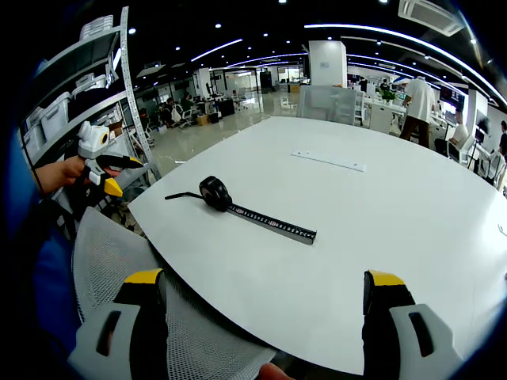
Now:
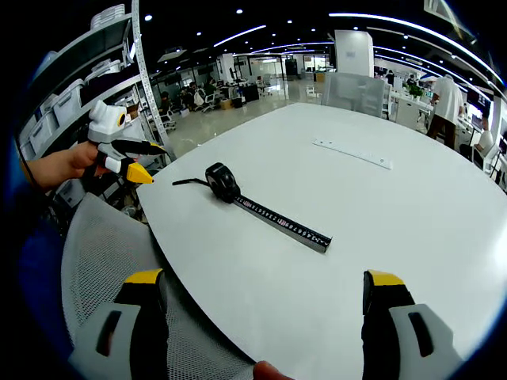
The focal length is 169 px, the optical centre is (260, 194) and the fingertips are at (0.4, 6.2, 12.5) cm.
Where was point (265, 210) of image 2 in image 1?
[256, 214]
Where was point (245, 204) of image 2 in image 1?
[238, 211]
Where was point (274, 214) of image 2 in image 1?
[265, 217]
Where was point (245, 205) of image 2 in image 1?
[238, 212]
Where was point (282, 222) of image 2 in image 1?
[272, 223]
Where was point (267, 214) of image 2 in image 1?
[258, 217]
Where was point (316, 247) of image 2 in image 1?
[304, 240]
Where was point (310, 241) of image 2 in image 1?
[298, 236]
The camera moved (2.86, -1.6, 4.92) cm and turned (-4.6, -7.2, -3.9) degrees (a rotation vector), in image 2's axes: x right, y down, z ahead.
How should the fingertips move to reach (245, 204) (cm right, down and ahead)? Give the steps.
In image 1: (238, 211)
Lens distortion: too large to triangulate
Depth ≈ 38.1 cm
Right of the camera ≈ -3.3 cm
Down from the camera ≈ 2.4 cm
From the fingertips = (right, down, depth) − fingertips = (-3.3, 2.4, 38.1) − (0.4, 6.2, 12.5) = (-3.7, -3.8, 25.6) cm
Between the fingers? no
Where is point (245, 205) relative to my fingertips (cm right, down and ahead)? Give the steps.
In image 1: (238, 212)
Lens distortion: too large to triangulate
Depth ≈ 38.0 cm
Right of the camera ≈ -3.2 cm
Down from the camera ≈ 2.5 cm
From the fingertips = (right, down, depth) − fingertips = (-3.2, 2.5, 38.0) − (0.4, 6.2, 12.5) = (-3.6, -3.7, 25.5) cm
Between the fingers? no
